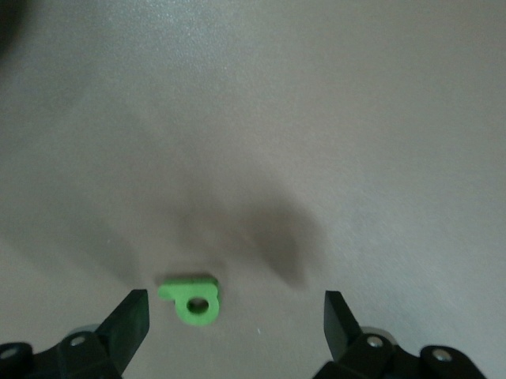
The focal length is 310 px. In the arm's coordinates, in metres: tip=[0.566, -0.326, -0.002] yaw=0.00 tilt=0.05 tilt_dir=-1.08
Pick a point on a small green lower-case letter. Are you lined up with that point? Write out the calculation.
Small green lower-case letter: at (190, 298)
Spot straight below the gripper: (236, 304)
Error right in the image ≈ -0.024 m
Error up in the image ≈ 0.006 m
Image right, in the arm's axes = (cos(yaw), sin(yaw)) = (cos(0.00), sin(0.00)) = (1.000, 0.000)
Image up, in the arm's axes = (-sin(yaw), cos(yaw)) = (0.000, 1.000)
Move = error right × image right + error up × image up = -0.024 × (1.000, 0.000) + 0.006 × (0.000, 1.000) = (-0.024, 0.006) m
New position = tip + move = (0.566, -0.326) + (-0.024, 0.006) = (0.542, -0.320) m
Length of the move = √((-0.024)² + 0.006²) = 0.025 m
Lined up (within 0.02 m)? 0.025 ≥ 0.02, so no
